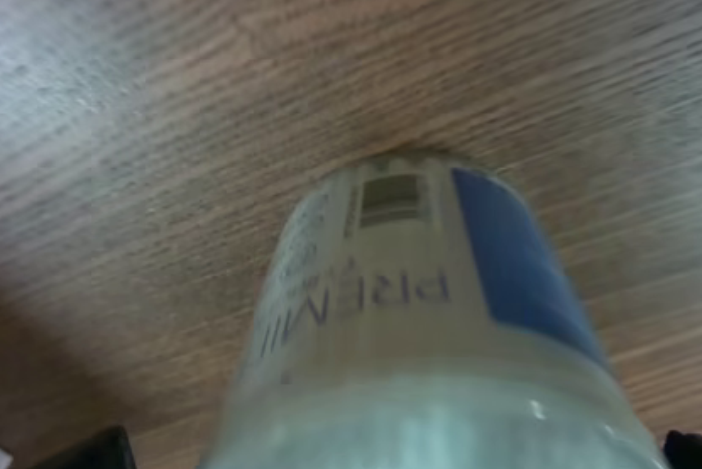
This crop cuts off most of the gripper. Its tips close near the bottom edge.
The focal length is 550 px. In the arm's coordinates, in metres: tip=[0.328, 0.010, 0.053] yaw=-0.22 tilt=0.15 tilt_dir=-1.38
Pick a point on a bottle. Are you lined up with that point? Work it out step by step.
Bottle: pixel (433, 435)
Spot straight below the gripper: (398, 250)
Offset right in the picture ≈ 0.001 m
Offset up in the picture ≈ 0.026 m (as if seen from straight overhead; perspective puts the point's pixel below the landing spot)
Picture right, in the arm's axes = (cos(yaw), sin(yaw)) = (cos(-0.22), sin(-0.22)) = (0.976, -0.218)
Picture up, in the arm's axes = (-sin(yaw), cos(yaw)) = (0.218, 0.976)
Move = offset right × picture right + offset up × picture up = 0.001 × (0.976, -0.218) + 0.026 × (0.218, 0.976) = (0.007, 0.025) m
New position = tip + move = (0.328, 0.010) + (0.007, 0.025) = (0.335, 0.035) m
Length of the move = √(0.007² + 0.025²) = 0.026 m
Lined up (within 0.02 m)? 0.026 ≥ 0.02, so no
